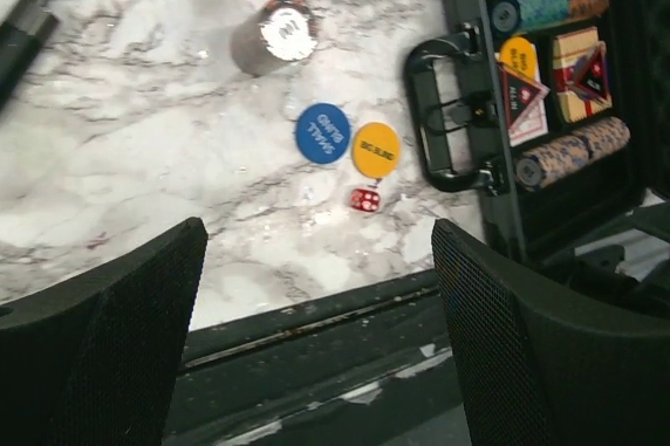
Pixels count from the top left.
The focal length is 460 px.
How far left/right must the TCP travel to sit in line with the case handle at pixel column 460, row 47?
[1] left by 0.110 metres
[2] right by 0.110 metres
-> 2
Should the TCP slide left or right to align with the red die?
[1] left
[2] right
-> 2
The yellow disc at pixel column 375, row 142 sideways from the fingers: how far?
[1] right by 0.038 metres
[2] left by 0.038 metres
-> 1
What's the straight-line gap from fingertip to the blue disc at pixel column 323, row 129?
[1] 0.226 metres
[2] 0.464 metres
-> 1
